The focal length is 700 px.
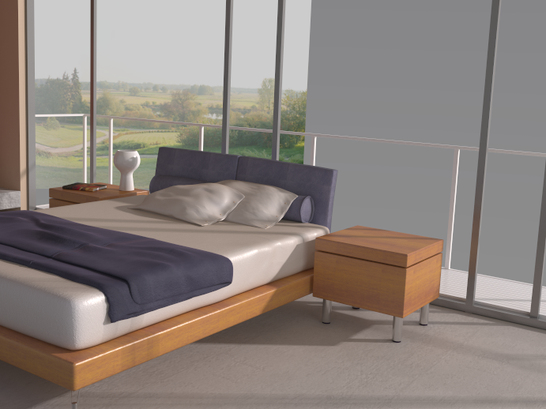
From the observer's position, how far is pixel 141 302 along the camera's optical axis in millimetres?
3295

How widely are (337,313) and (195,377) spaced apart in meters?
1.40

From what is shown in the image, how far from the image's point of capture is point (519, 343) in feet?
14.2

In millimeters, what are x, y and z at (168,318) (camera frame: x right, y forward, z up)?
(-530, 3563, -579)

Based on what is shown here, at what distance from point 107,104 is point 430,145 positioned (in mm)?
19714

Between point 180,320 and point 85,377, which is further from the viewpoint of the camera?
point 180,320

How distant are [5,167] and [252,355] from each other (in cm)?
475

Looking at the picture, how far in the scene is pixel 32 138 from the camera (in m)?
7.48

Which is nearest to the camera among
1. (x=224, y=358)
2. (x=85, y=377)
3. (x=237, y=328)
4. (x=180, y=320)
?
(x=85, y=377)

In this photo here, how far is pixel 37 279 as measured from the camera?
10.7 ft

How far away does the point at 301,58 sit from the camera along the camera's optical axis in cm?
2546

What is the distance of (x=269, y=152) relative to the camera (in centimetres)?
2576

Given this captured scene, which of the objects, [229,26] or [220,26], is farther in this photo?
[220,26]

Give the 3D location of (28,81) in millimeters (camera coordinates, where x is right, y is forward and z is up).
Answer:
(-2579, 7348, 1298)

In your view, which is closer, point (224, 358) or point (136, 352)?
point (136, 352)

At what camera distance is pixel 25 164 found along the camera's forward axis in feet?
24.6

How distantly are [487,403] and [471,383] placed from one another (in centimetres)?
24

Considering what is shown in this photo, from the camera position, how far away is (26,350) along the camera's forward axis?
315 centimetres

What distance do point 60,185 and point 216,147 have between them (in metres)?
5.57

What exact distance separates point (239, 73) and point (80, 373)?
22.6m

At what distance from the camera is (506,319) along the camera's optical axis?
4729mm

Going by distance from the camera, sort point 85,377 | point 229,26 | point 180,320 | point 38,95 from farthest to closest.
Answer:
point 38,95
point 229,26
point 180,320
point 85,377

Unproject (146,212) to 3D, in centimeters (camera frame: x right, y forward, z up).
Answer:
(-91, 502, -5)
